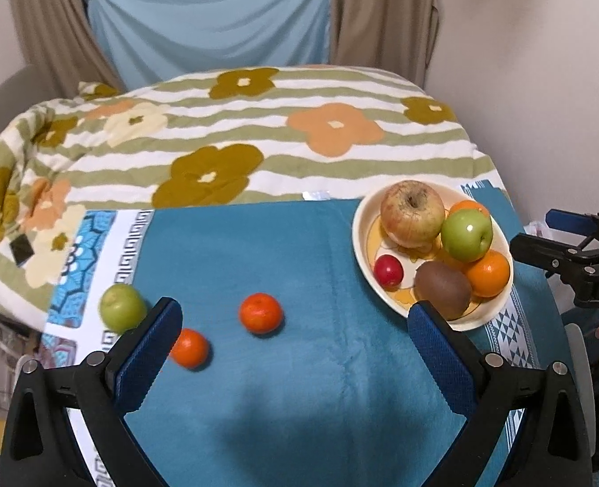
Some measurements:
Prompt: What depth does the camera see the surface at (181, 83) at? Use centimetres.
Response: 93.6 centimetres.

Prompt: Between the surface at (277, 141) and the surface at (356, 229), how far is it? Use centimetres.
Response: 52.5 centimetres.

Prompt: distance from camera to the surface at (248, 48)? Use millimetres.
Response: 1153 millimetres.

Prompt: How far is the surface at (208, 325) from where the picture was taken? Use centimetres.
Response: 25.0 centimetres.

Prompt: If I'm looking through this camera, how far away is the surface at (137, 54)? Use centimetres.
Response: 102.2 centimetres.

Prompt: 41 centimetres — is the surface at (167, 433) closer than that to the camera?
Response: Yes.

